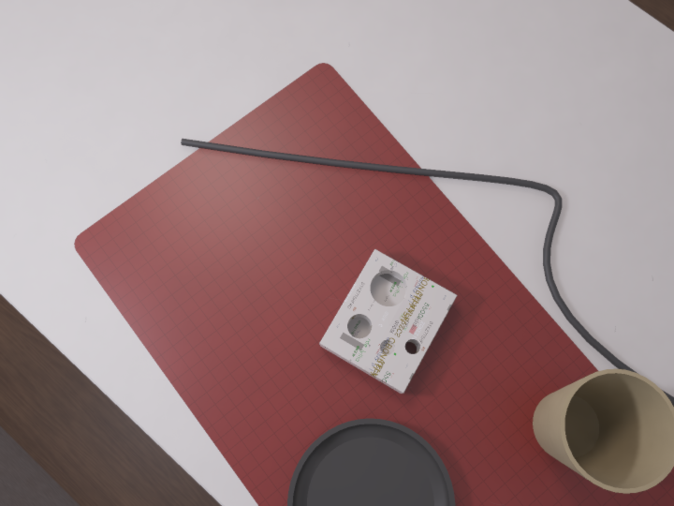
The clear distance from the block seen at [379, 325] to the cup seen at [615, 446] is 10.4 centimetres.
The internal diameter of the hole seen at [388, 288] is 3.2 centimetres.
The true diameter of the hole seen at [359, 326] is 2.1 centimetres.
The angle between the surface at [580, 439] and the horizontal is 0°.
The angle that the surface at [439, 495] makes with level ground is 31°.
